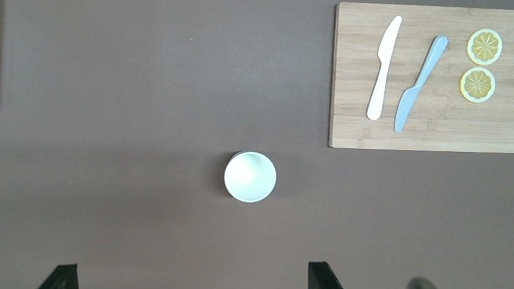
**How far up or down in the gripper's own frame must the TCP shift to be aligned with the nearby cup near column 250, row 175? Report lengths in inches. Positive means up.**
-2.5

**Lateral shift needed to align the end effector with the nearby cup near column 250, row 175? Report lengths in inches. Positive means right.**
2.5

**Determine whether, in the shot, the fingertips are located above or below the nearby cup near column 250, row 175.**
below

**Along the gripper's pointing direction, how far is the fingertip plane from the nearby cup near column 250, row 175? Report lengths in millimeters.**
422

